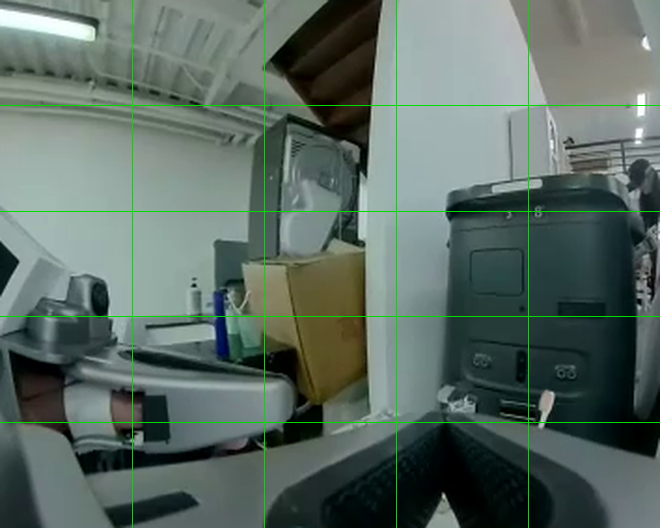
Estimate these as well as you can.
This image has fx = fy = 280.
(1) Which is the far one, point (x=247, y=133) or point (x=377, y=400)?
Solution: point (x=247, y=133)
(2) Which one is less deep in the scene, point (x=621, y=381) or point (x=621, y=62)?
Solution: point (x=621, y=381)
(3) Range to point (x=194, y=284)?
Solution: 1.67 m
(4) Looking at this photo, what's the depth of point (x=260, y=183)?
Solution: 1.95 m
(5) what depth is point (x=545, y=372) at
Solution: 0.52 m
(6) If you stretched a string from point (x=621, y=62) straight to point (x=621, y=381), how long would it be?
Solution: 5.95 m
